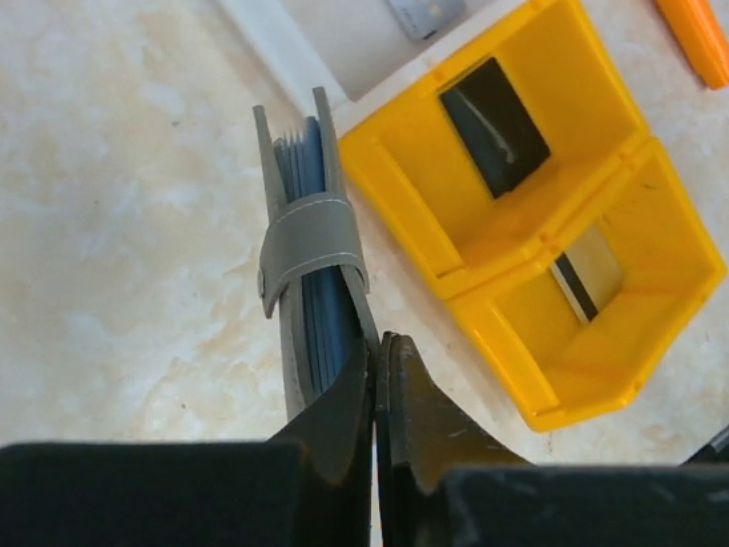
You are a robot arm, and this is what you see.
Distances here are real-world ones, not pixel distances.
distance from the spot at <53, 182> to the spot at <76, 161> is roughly 17 mm
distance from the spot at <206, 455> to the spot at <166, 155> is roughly 331 mm
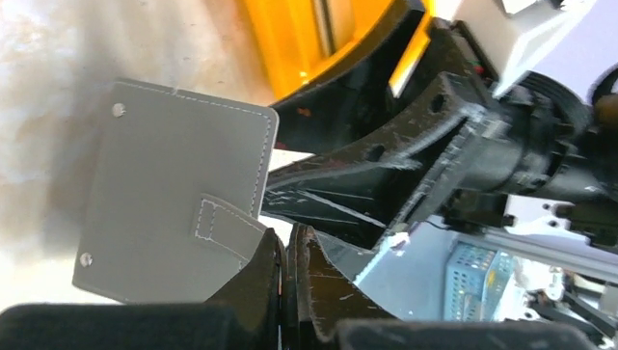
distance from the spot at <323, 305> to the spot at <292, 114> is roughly 165 mm
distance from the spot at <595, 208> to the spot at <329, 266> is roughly 215 mm
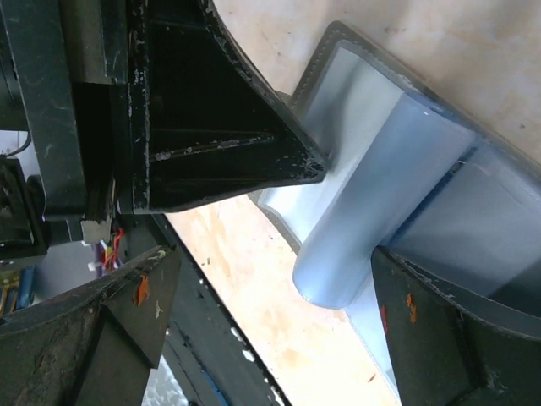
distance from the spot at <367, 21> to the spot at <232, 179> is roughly 85 mm
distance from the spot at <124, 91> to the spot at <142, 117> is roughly 9 mm
